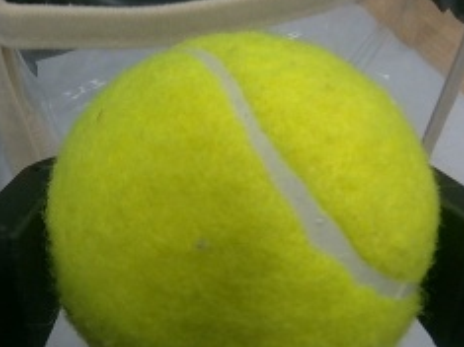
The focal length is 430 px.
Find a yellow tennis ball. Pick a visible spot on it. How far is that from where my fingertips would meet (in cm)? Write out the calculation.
Where the fingertips would meet: at (226, 215), depth ≈ 11.2 cm
Yellow tennis ball: at (239, 221), depth ≈ 5.9 cm
Forward = object depth − fingertip depth = 5.9 − 11.2 = -5.3 cm
Right of the fingertips ≈ -0.2 cm
Down from the fingertips ≈ -0.2 cm
Total distance = √(forward² + right² + down²) = √((-5.3)² + (-0.2)² + (-0.2)²) = 5.3 cm
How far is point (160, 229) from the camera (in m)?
0.061
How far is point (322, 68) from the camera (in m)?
0.070
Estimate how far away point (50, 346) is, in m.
0.270
